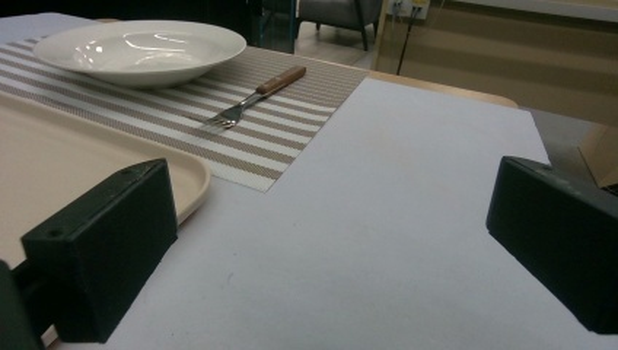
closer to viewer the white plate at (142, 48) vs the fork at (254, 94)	the fork
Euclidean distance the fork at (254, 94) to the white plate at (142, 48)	0.192 m
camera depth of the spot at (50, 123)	0.255 m
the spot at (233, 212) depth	0.198 m
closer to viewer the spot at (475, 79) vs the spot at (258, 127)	the spot at (258, 127)
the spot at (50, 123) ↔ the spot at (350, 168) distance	0.245 m
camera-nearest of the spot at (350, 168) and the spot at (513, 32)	the spot at (350, 168)
